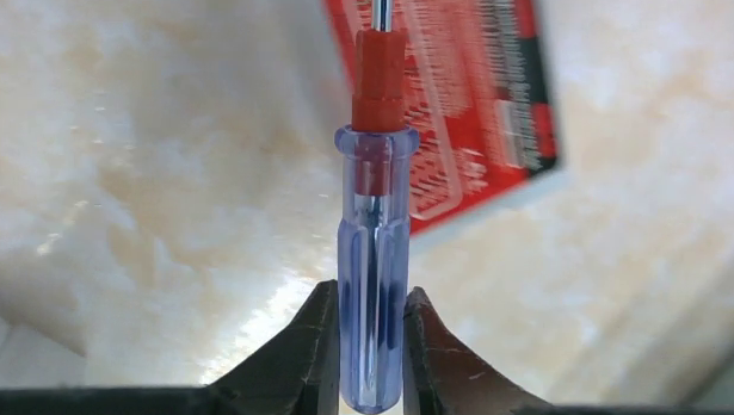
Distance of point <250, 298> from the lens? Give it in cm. 22cm
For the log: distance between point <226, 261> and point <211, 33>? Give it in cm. 9cm
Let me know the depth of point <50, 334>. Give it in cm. 20cm
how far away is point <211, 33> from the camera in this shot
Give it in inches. 7in
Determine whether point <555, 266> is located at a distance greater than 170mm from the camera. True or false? true
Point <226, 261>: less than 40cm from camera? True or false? true
